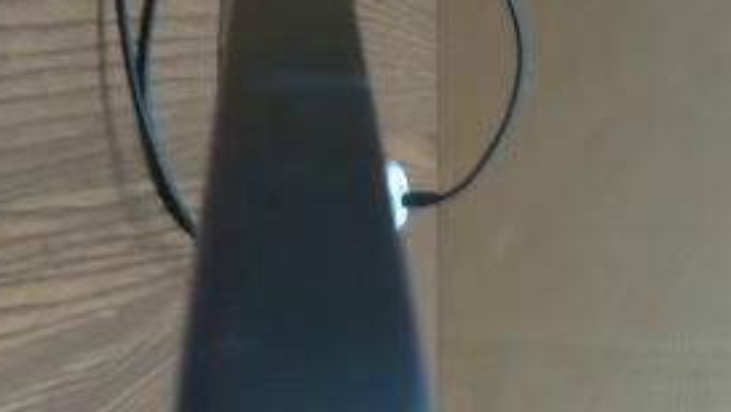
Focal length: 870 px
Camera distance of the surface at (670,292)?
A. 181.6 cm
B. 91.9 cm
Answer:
B.
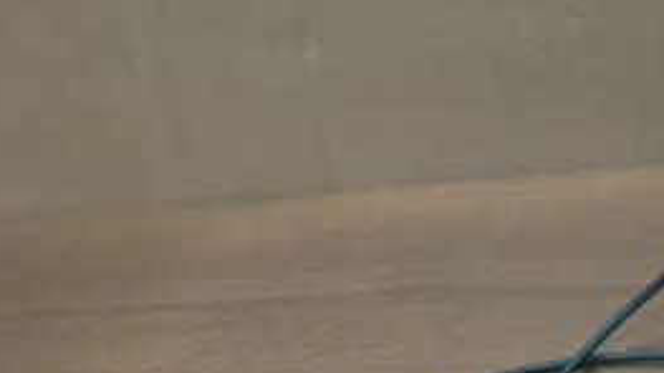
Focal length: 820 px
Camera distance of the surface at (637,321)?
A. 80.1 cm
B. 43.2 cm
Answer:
B.
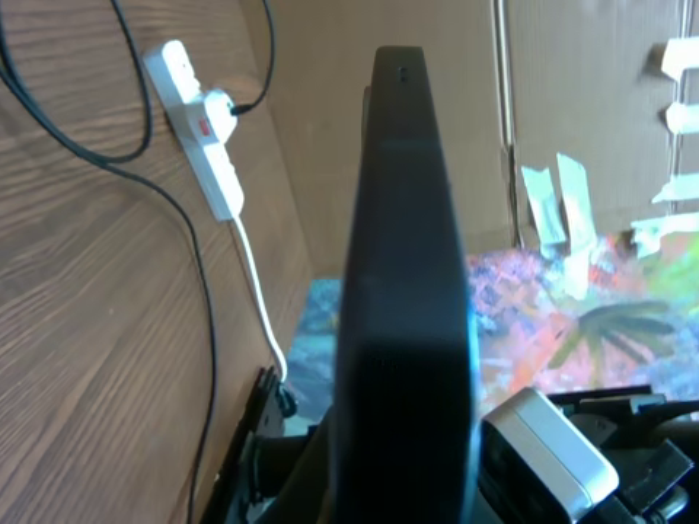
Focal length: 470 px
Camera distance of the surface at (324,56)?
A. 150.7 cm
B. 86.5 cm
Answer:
B.
